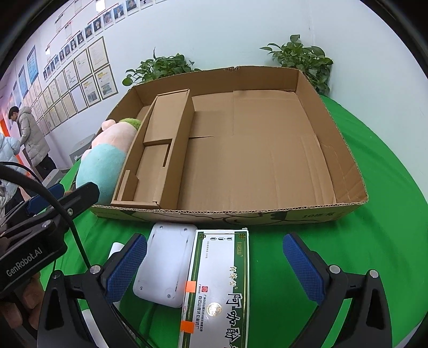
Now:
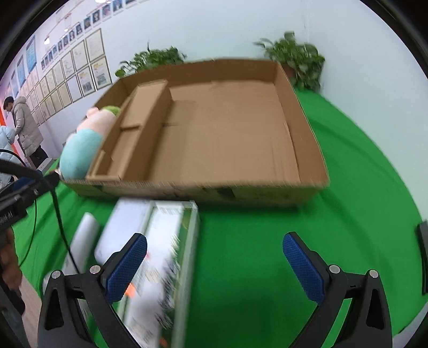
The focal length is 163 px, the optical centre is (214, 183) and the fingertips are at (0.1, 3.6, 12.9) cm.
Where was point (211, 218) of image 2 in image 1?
[258, 239]
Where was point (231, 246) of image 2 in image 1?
[280, 266]
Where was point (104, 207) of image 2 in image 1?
[132, 232]
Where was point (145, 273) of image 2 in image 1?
[203, 306]
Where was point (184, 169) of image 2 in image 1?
[221, 188]
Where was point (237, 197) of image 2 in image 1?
[286, 218]
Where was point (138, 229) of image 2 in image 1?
[185, 260]
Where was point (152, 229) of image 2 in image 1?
[203, 258]
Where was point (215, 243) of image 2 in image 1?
[264, 265]
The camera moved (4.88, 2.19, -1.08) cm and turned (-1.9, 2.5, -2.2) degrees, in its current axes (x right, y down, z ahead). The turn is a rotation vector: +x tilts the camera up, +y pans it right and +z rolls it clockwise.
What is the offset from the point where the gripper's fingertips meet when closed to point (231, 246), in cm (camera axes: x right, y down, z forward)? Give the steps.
Same point in image 1: (280, 266)
Lens distortion: too large to triangulate
Depth ≈ 18.8 cm
Right of the camera ≈ 2.2 cm
Down from the camera ≈ 7.6 cm
From the fingertips = (right, down, depth) - fingertips = (2.2, 7.6, 18.8) - (0.1, 3.6, 12.9) = (2.1, 4.0, 5.9) cm
Between the fingers? no
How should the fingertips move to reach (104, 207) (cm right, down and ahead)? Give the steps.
Same point in image 1: (132, 232)
Lens distortion: too large to triangulate
Depth ≈ 23.1 cm
Right of the camera ≈ -18.6 cm
Down from the camera ≈ 4.1 cm
From the fingertips = (right, down, depth) - fingertips = (-18.6, 4.1, 23.1) - (0.1, 3.6, 12.9) = (-18.7, 0.5, 10.2) cm
Between the fingers? no
